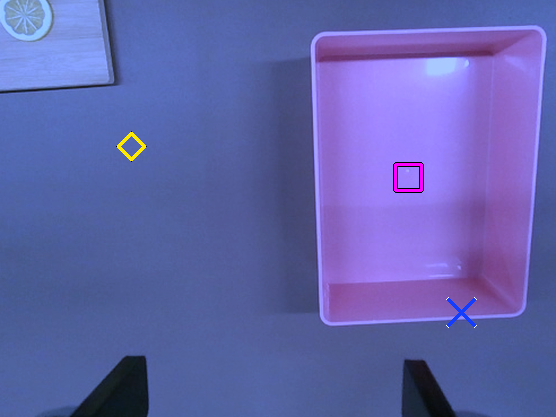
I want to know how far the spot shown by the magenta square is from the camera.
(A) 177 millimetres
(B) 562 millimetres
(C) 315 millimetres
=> (B)
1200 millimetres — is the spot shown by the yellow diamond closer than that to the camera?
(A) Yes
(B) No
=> (A)
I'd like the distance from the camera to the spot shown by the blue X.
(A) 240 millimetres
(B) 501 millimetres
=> (B)
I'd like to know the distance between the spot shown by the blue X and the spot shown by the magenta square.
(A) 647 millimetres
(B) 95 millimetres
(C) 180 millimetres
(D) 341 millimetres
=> (C)
